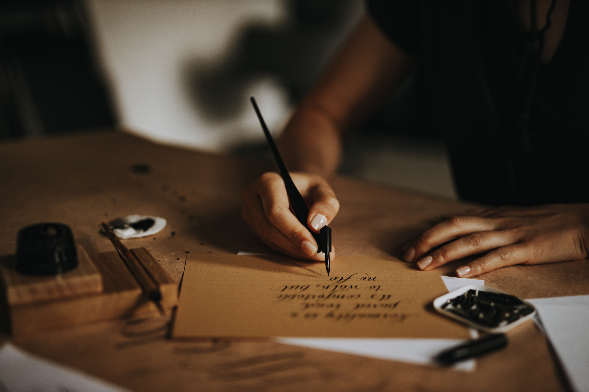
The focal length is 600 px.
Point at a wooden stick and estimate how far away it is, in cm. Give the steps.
Pixel: (136, 269)
Opposite edges: (103, 222), (163, 312)
Apparent span = √((163 - 103)² + (312 - 222)²) = 108 px
Physical span ≈ 10.0 cm
Depth = focal length · physical span / apparent span = 600 · 10.0 / 108 = 55.6 cm
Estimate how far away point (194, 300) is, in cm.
54.6
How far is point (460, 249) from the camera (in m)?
0.62
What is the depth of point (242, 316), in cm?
52.4
